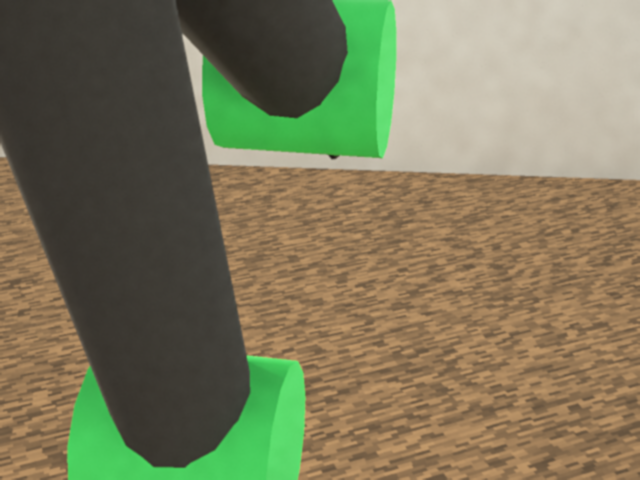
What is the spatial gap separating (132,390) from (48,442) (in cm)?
188.1

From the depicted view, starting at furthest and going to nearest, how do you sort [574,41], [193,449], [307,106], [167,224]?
[574,41], [307,106], [193,449], [167,224]

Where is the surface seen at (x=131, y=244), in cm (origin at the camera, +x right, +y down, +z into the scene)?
(-6.0, 0.1, 29.5)

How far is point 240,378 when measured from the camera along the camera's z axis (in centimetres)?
38.1

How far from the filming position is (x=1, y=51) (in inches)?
9.58

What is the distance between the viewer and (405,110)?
348.7 cm

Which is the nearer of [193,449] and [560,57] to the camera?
[193,449]

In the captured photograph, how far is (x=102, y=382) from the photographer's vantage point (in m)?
0.359

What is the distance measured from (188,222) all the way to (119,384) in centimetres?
8.3

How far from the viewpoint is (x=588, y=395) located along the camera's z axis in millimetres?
2263

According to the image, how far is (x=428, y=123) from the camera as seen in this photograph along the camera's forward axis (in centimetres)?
350.0

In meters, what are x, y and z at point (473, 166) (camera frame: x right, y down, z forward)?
(0.589, -0.282, 3.556)

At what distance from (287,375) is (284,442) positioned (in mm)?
31

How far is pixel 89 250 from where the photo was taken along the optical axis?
0.971 feet

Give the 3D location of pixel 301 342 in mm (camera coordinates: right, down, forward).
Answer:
(-50, 275, 2483)

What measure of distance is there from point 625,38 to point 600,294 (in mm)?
1078

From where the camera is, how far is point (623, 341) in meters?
2.484

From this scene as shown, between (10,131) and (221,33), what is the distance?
0.377 ft

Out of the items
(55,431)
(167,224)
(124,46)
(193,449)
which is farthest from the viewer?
(55,431)

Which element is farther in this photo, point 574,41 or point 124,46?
point 574,41

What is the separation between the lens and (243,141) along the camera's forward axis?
482mm

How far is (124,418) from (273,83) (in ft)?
0.520

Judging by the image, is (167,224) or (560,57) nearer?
(167,224)
